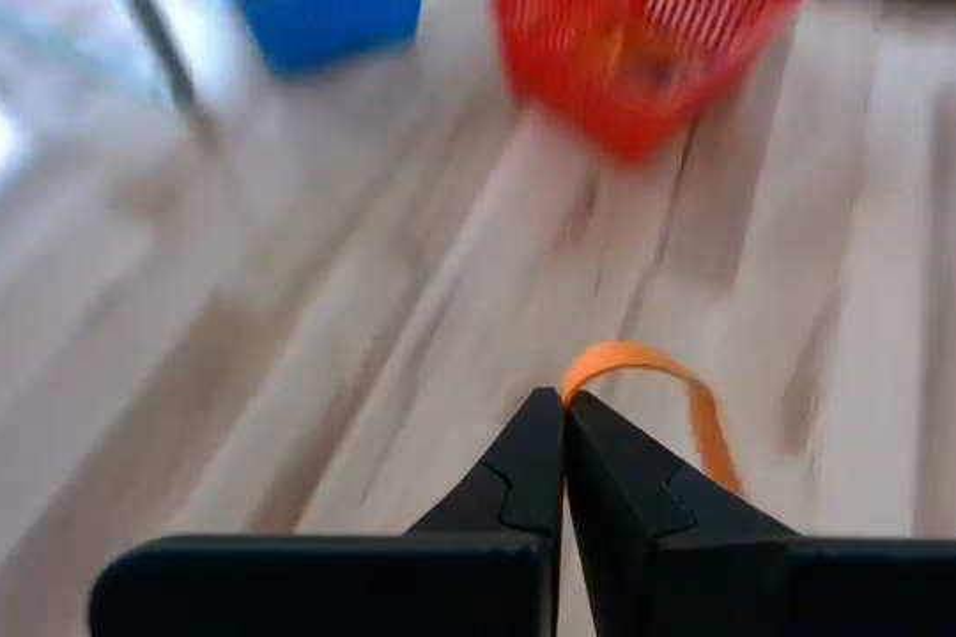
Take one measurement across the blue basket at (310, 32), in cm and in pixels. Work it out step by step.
Physical size ≈ 9.0 cm
Edge pixels: (255, 38), (411, 38)
Size in pixels = 411 − 255 = 156 px
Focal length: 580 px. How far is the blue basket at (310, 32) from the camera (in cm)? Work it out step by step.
Depth = focal length × physical size ÷ size in pixels = 580 × 9.0 ÷ 156 = 33.5 cm
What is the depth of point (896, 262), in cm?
28.6
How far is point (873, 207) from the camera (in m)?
0.303
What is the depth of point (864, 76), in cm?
35.6
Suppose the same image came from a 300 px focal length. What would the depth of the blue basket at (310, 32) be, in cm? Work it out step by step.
Depth = focal length × physical size ÷ size in pixels = 300 × 9.0 ÷ 156 = 17.3 cm
